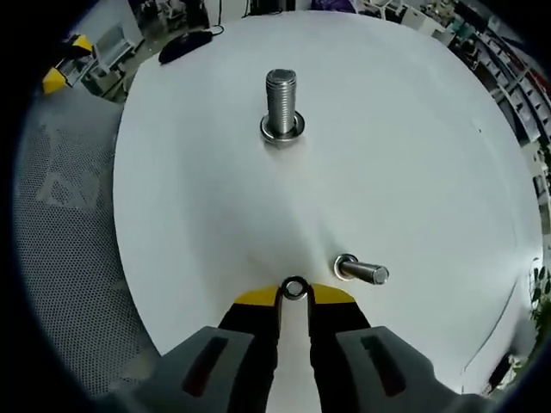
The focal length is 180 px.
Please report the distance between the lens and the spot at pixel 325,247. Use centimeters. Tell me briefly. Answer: 13.1 centimetres, roughly.
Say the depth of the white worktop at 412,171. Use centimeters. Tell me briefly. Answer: About 14.9 centimetres from the camera.
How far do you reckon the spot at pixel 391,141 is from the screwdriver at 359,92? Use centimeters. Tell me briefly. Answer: I don't see the screwdriver anywhere in the frame.
